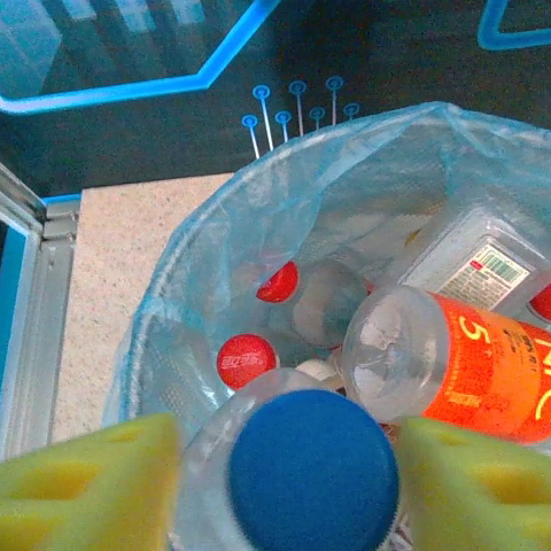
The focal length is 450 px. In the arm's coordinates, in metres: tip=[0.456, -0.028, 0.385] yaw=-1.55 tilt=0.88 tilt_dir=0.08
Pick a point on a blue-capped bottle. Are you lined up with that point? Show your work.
Blue-capped bottle: pixel (312, 468)
Spot straight below the gripper: (284, 439)
Offset right in the picture ≈ 0.006 m
Offset up in the picture ≈ -0.006 m
Picture right, in the arm's axes = (cos(yaw), sin(yaw)) = (cos(-1.55), sin(-1.55)) = (0.021, -1.000)
Picture up, in the arm's axes = (-sin(yaw), cos(yaw)) = (1.000, 0.021)
Move = offset right × picture right + offset up × picture up = 0.006 × (0.021, -1.000) + (-0.006) × (1.000, 0.021) = (-0.006, -0.006) m
Goal = tip + move = (0.456, -0.028) + (-0.006, -0.006) = (0.450, -0.034) m
Distance to move = √((-0.006)² + (-0.006)²) = 0.008 m
Lined up (within 0.02 m)? 0.008 < 0.02, so yes
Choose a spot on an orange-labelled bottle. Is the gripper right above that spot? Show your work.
Orange-labelled bottle: pixel (486, 367)
Spot straight below the gripper: (284, 439)
Offset right in the picture ≈ 0.074 m
Offset up in the picture ≈ 0.031 m
Picture right, in the arm's axes = (cos(yaw), sin(yaw)) = (cos(-1.55), sin(-1.55)) = (0.021, -1.000)
Picture up, in the arm's axes = (-sin(yaw), cos(yaw)) = (1.000, 0.021)
Move = offset right × picture right + offset up × picture up = 0.074 × (0.021, -1.000) + 0.031 × (1.000, 0.021) = (0.033, -0.073) m
Goal = tip + move = (0.456, -0.028) + (0.033, -0.073) = (0.489, -0.101) m
Distance to move = √(0.033² + (-0.073)²) = 0.080 m
Lined up (within 0.02 m)? 0.080 ≥ 0.02, so no
